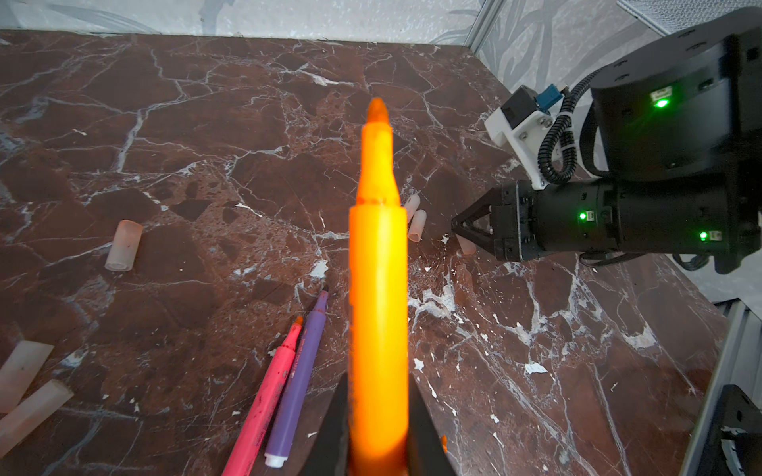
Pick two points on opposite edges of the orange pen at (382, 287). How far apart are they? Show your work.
Actual span ≈ 1.4 cm
Endpoints: (349, 287), (407, 287)
Span in pixels = 407 − 349 = 58 px
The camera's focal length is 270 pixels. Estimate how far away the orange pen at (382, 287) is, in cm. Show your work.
Depth = focal length × actual span ÷ span in pixels = 270 × 1.4 ÷ 58 = 6.5 cm
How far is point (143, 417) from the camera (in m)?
0.174
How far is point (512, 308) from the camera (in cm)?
31.0
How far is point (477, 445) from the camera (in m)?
0.227
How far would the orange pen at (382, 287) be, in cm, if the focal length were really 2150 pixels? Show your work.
Depth = focal length × actual span ÷ span in pixels = 2150 × 1.4 ÷ 58 = 51.9 cm
